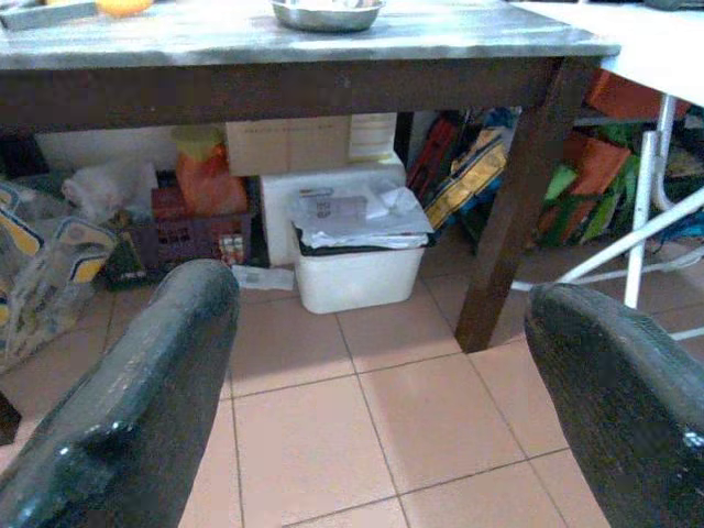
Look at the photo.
When the white bin seen at (x=336, y=283) is moved to the steel bowl seen at (x=323, y=19), is the motion up or down in the image?
1: down 2: up
2
The steel bowl seen at (x=323, y=19) is the goal; which way does the white bin seen at (x=336, y=283) move relative to the camera: farther or closer?
1: closer 2: farther
1
